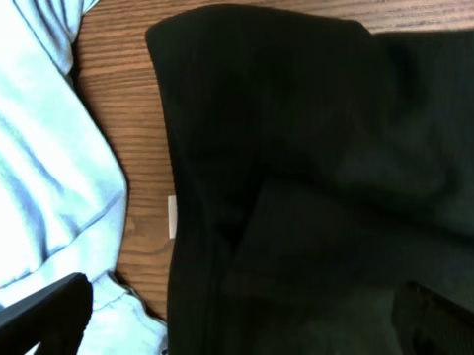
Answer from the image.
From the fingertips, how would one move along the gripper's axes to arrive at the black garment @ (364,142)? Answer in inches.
2.4 inches right; 0.7 inches up; 3.3 inches forward

